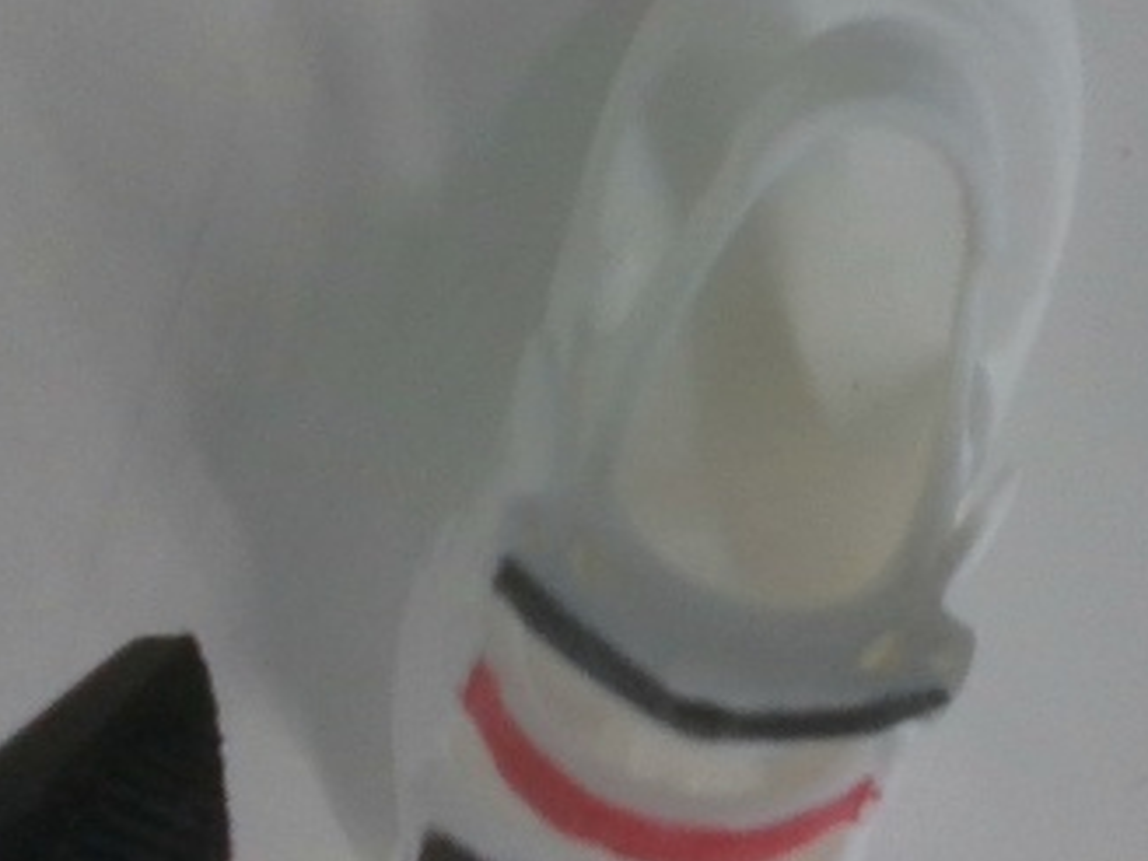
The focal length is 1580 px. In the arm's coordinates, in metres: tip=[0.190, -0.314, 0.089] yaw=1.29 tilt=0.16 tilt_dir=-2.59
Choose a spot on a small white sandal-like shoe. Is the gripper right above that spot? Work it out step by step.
Small white sandal-like shoe: pixel (747, 379)
Where the gripper would land: (764, 467)
Error right in the image ≈ -0.002 m
Error up in the image ≈ 0.010 m
Image right, in the arm's axes = (cos(yaw), sin(yaw)) = (cos(1.29), sin(1.29)) = (0.277, 0.961)
Image up, in the arm's axes = (-sin(yaw), cos(yaw)) = (-0.961, 0.277)
Move = error right * image right + error up * image up = -0.002 * (0.277, 0.961) + 0.010 * (-0.961, 0.277) = (-0.010, 0.001) m
Target = tip + move = (0.190, -0.314) + (-0.010, 0.001) = (0.180, -0.313) m
Length of the move = sqrt((-0.010)^2 + 0.001^2) = 0.010 m
Lined up (within 0.02 m)? 0.010 < 0.02, so yes
